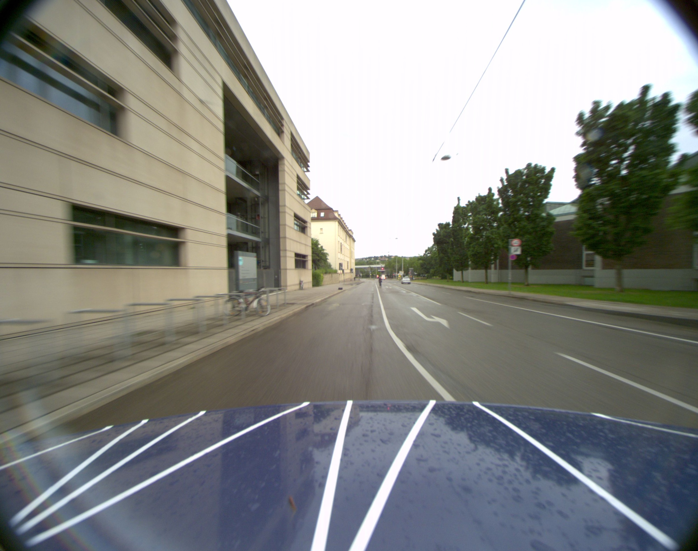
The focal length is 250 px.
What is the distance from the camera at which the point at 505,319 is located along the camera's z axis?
9.43 metres

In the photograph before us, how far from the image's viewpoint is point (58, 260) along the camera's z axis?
6.45 meters

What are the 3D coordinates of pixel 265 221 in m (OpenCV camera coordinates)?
(-8.80, -5.87, 25.44)

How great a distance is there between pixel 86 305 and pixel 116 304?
80 centimetres

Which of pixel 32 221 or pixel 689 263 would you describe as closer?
pixel 32 221

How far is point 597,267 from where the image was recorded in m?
23.3

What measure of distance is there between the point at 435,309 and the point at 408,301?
379 cm

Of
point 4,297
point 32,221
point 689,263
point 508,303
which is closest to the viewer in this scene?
point 4,297

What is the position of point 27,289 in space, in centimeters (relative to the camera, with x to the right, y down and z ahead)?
(-774, 28, 588)

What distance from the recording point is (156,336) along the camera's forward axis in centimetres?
658

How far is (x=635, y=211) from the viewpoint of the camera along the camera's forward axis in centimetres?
1623

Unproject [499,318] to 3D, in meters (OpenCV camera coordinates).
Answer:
(5.82, 1.59, 9.55)

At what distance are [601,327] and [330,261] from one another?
6022 centimetres

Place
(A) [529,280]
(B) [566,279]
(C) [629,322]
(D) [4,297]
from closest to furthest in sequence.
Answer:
(D) [4,297], (C) [629,322], (B) [566,279], (A) [529,280]

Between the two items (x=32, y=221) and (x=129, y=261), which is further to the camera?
(x=129, y=261)

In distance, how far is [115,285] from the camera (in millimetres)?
7862

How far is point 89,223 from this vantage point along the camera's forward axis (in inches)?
358

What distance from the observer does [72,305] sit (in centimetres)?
674

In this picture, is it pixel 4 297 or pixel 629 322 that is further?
pixel 629 322

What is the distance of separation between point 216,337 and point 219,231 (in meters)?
8.53

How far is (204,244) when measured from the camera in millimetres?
11971

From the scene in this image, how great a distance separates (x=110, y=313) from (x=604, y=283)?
34998 mm

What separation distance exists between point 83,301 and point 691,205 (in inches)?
985
